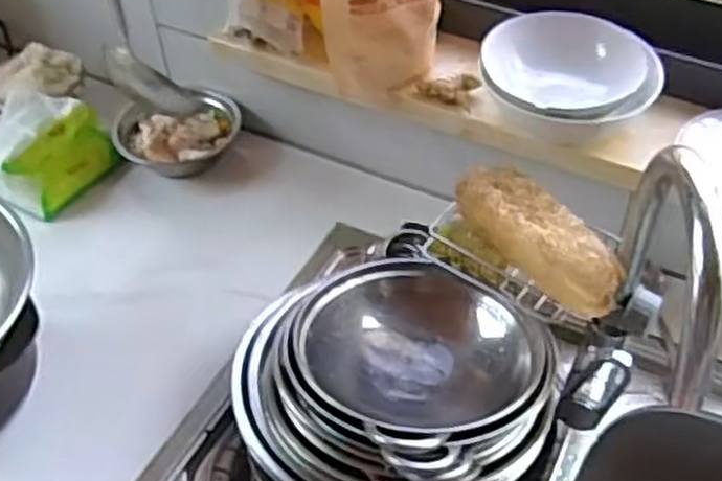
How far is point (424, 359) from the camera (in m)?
0.69
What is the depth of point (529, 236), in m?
0.69
